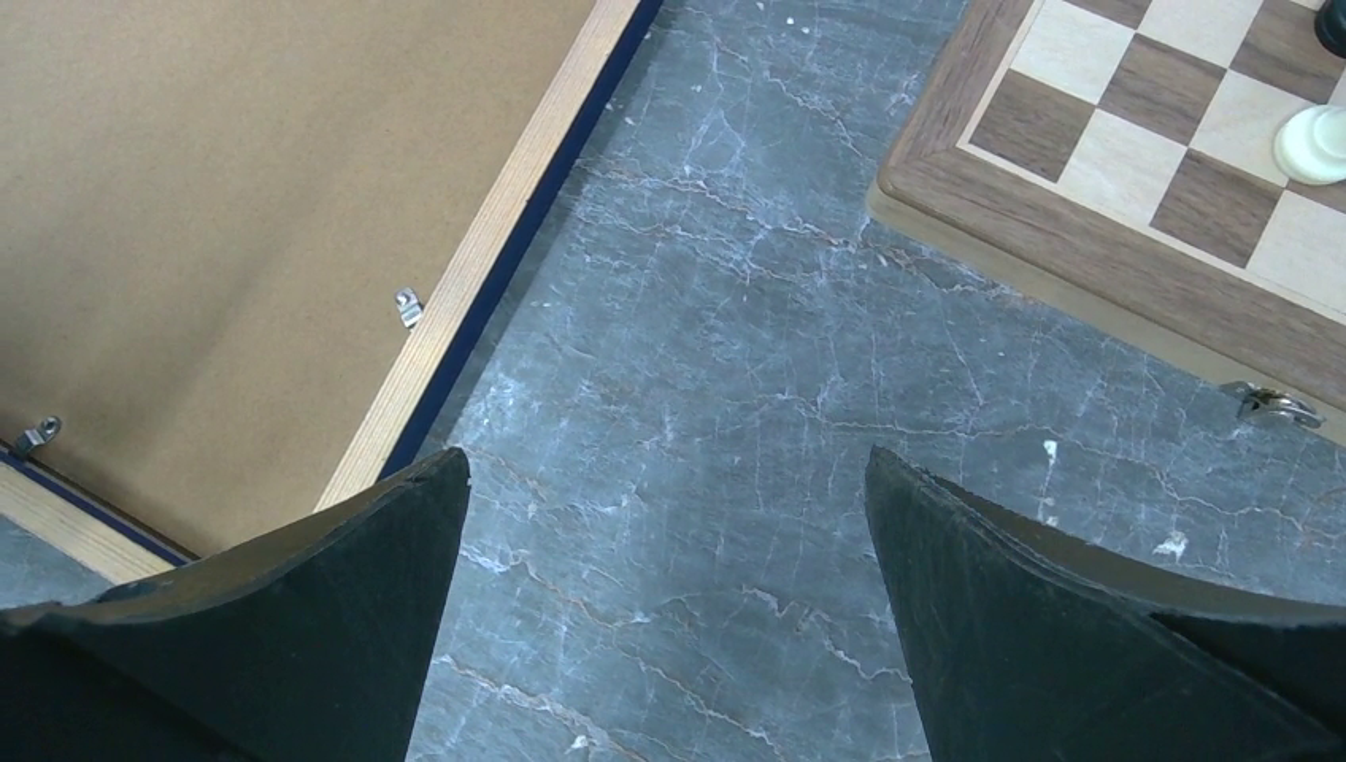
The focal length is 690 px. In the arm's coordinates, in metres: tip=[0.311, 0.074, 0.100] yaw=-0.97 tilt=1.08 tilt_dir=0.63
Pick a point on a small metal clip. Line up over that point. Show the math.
Small metal clip: at (40, 435)
Spot straight below the gripper: (685, 483)
Error right in the picture ≈ -0.239 m
Error up in the picture ≈ 0.019 m
Picture right, in the arm's axes = (cos(yaw), sin(yaw)) = (cos(-0.97), sin(-0.97)) = (0.565, -0.825)
Picture up, in the arm's axes = (-sin(yaw), cos(yaw)) = (0.825, 0.565)
Move = error right · picture right + error up · picture up = -0.239 · (0.565, -0.825) + 0.019 · (0.825, 0.565) = (-0.119, 0.208) m
Goal = tip + move = (0.311, 0.074) + (-0.119, 0.208) = (0.192, 0.282) m
Distance to move = √((-0.119)² + 0.208²) = 0.240 m
Lined up already (within 0.02 m)? 0.240 ≥ 0.02, so no
